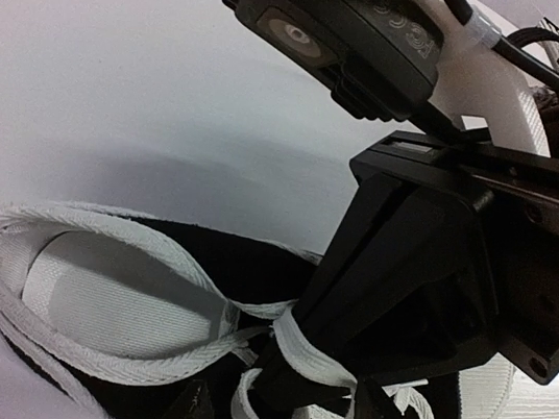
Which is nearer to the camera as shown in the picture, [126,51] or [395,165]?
[395,165]

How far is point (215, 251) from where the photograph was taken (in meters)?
0.124

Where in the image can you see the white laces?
[312,359]

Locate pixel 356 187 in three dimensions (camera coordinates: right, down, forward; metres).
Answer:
(0.047, -0.014, 0.215)

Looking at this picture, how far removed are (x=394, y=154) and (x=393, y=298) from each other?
5.4cm

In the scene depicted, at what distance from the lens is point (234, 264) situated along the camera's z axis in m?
0.124

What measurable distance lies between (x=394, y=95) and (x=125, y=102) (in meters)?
0.176

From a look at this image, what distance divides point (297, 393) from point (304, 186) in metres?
0.126

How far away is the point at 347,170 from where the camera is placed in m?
0.218

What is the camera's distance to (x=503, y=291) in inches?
3.54

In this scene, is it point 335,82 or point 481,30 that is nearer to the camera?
point 481,30

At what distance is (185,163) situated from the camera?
192mm

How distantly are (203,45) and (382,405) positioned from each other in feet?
0.794

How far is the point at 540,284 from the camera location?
7.6 centimetres

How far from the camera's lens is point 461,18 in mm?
67

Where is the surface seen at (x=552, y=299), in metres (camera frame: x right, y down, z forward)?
(0.073, 0.024, 0.074)

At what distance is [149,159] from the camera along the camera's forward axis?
187 millimetres
